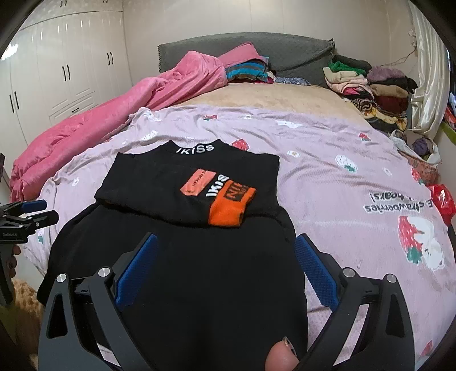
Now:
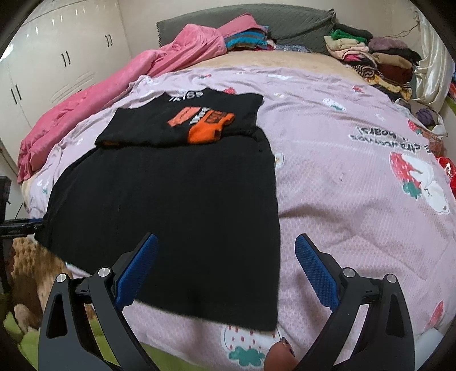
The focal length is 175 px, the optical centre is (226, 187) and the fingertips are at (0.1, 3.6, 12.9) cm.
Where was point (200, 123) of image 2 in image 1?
[219, 199]
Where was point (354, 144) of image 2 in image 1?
[368, 217]
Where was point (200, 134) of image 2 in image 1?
[222, 215]
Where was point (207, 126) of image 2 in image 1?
[228, 204]
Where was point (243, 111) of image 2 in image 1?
[264, 184]
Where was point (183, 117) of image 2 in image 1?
[198, 185]
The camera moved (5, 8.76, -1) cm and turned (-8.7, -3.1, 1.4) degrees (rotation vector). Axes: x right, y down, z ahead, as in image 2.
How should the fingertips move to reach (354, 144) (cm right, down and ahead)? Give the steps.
Same point in image 1: (368, 217)
Lens distortion: too large to triangulate
Estimated depth: about 23.5 cm
Right of the camera: about 21.9 cm
Down from the camera: about -7.4 cm
From the fingertips = (right, down, depth) - fingertips = (21.9, -7.4, 23.5) - (0.1, 3.6, 12.9) = (21.8, -11.0, 10.6) cm
Between the fingers? no
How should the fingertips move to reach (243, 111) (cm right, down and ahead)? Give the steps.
Same point in image 1: (264, 184)
Lens distortion: too large to triangulate
Estimated depth: about 30.9 cm
Right of the camera: about 3.1 cm
Down from the camera: about -14.4 cm
From the fingertips = (right, down, depth) - fingertips = (3.1, -14.4, 30.9) - (0.1, 3.6, 12.9) = (3.0, -18.0, 18.0) cm
Between the fingers? no
